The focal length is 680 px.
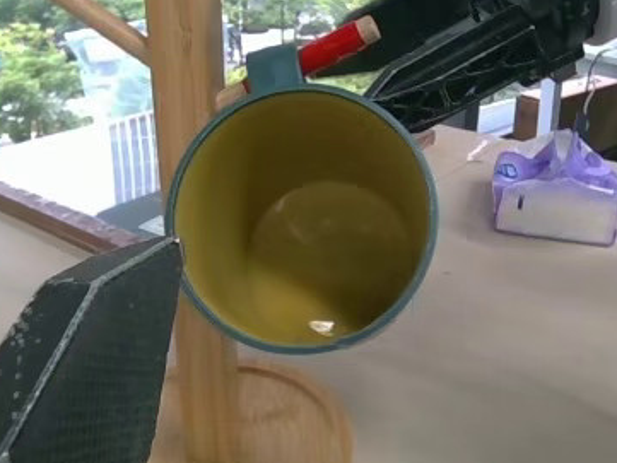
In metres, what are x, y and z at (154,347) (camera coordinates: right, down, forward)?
(-0.020, 0.015, 0.088)

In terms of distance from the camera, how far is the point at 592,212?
0.488m

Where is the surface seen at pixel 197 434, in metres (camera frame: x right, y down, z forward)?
(-0.046, 0.085, 0.285)

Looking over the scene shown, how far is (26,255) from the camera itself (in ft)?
1.546

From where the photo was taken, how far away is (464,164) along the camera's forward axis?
2.080 ft

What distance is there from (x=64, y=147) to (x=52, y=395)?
23.99 inches

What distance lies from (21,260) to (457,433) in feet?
1.016

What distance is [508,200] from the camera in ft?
1.624

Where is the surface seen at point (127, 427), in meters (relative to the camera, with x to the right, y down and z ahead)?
(-0.021, 0.023, 0.079)

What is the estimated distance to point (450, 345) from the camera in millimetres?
376

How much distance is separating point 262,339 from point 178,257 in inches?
4.30

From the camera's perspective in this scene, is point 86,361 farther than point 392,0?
No

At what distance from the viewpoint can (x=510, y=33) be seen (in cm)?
23.2

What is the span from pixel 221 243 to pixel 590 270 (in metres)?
0.321

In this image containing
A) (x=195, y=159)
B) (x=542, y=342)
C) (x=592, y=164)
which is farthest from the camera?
(x=592, y=164)

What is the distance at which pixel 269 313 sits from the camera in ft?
0.763

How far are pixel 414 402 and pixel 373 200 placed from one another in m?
0.141

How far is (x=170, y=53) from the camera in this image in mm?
223

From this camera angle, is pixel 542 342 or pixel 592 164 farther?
pixel 592 164

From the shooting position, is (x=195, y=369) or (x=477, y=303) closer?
(x=195, y=369)

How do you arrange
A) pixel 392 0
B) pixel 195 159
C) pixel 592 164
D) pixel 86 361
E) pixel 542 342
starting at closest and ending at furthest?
pixel 86 361, pixel 195 159, pixel 392 0, pixel 542 342, pixel 592 164

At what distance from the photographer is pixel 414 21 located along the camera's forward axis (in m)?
0.271
